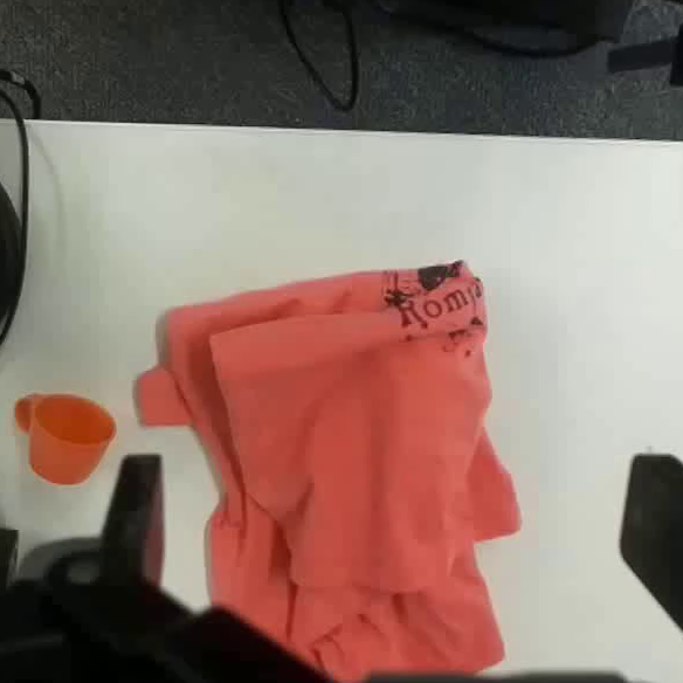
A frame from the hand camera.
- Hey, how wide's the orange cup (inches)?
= 2.4
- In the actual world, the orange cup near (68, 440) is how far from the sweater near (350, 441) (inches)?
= 7.5
